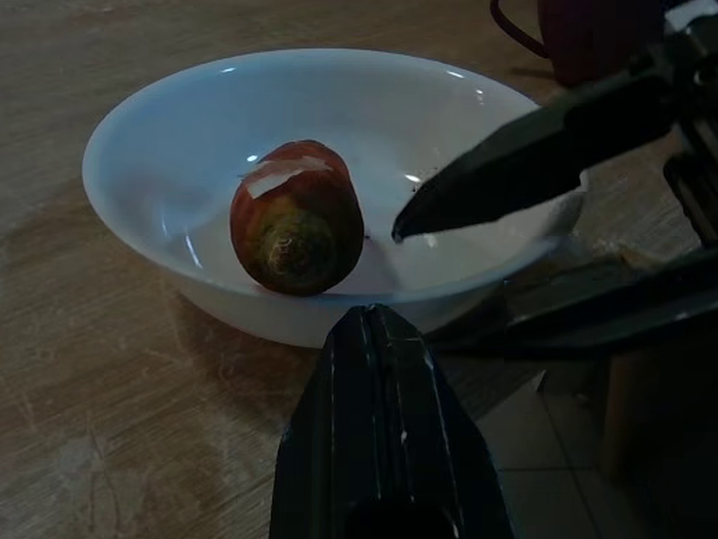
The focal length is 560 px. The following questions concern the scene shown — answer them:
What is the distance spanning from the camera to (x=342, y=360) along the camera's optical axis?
8.5 cm

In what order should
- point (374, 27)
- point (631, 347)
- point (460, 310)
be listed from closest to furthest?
point (631, 347)
point (460, 310)
point (374, 27)

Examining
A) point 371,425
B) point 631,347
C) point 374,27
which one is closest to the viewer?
point 371,425

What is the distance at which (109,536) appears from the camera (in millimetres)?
128

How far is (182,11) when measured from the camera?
16.70 inches

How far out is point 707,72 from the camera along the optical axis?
0.427 feet

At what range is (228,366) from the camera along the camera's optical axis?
0.168 meters

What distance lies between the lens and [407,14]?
44.2 cm

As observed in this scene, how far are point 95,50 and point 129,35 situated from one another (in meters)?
0.033

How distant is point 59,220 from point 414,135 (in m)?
0.151

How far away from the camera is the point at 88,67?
33.5 centimetres

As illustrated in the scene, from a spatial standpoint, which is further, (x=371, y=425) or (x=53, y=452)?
(x=53, y=452)

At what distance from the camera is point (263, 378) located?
0.166 metres

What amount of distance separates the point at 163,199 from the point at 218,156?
0.037m

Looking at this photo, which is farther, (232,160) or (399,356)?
(232,160)

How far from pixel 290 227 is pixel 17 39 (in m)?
0.365

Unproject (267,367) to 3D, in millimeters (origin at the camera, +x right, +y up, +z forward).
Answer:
(-29, -30, 169)

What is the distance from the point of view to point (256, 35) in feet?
1.279

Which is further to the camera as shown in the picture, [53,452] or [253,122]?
[253,122]

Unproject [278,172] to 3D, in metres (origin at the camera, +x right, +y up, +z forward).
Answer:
(-0.019, 0.022, 0.127)

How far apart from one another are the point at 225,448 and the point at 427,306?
0.220 feet

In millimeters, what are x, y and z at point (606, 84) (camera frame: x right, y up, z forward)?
(66, 50, 150)

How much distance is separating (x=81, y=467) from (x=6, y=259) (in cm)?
9.8
